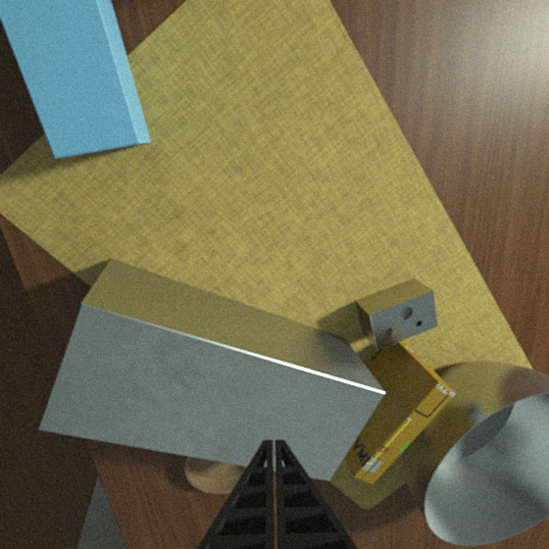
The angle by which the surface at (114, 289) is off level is 90 degrees.
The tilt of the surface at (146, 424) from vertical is 90 degrees.
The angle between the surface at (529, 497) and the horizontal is 85 degrees.
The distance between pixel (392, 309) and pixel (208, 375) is 17 cm.
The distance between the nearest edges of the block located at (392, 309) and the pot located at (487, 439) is 7 cm.
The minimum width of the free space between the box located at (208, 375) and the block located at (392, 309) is 2 cm.
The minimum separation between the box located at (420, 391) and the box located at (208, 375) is 2 cm.
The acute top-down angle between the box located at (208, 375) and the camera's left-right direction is 26 degrees.
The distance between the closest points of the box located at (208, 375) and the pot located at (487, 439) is 10 cm.
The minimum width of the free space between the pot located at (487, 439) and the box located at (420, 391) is 3 cm.
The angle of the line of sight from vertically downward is 24 degrees.
